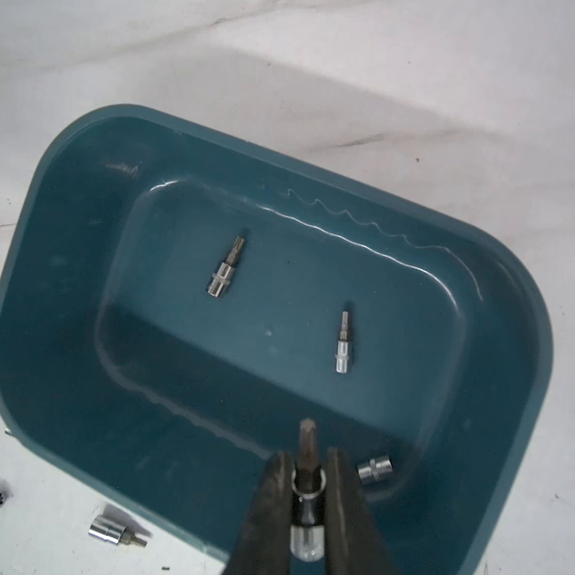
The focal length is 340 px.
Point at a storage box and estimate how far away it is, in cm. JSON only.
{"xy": [44, 286], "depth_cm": 18.9}
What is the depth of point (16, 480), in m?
0.24
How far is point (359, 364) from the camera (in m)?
0.21
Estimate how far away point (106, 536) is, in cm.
22.7
